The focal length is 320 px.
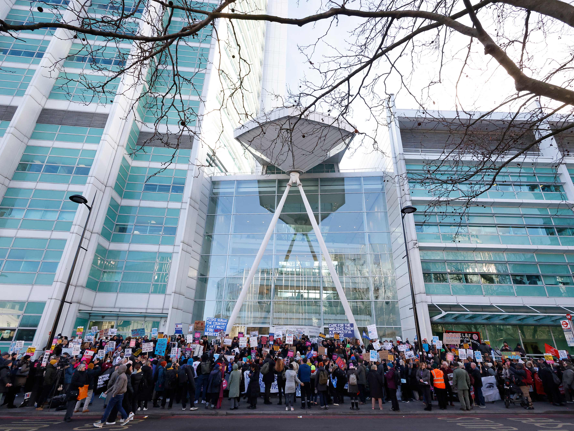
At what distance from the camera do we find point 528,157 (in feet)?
89.6

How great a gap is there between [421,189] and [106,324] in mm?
26963

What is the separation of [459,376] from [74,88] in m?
34.1

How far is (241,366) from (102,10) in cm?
3582

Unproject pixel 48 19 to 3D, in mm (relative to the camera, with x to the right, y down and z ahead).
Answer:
(-21831, -17973, 30160)

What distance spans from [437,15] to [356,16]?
41.3 inches

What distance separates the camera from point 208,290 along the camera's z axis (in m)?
27.1

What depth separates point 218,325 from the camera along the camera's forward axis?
65.3 ft

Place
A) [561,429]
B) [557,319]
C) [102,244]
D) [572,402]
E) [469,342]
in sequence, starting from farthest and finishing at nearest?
[102,244] > [557,319] > [469,342] > [572,402] > [561,429]

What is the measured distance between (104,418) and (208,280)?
1904 cm

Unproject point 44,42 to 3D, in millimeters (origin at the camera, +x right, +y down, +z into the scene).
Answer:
(-21104, -15062, 28735)

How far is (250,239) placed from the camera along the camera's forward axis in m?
28.1

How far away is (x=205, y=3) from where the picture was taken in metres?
34.5

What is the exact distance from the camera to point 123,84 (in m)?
29.8

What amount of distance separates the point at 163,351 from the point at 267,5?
3420 inches

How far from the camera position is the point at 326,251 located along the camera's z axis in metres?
24.7

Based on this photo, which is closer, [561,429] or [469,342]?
[561,429]

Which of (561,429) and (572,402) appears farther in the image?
(572,402)

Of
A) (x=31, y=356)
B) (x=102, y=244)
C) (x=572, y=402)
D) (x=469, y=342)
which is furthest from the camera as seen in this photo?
(x=102, y=244)

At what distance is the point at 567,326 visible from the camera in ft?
50.8

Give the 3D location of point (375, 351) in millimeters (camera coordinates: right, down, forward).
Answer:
(3591, 5459, 12922)

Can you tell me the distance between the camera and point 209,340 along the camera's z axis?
70.9 ft

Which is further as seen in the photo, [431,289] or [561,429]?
[431,289]
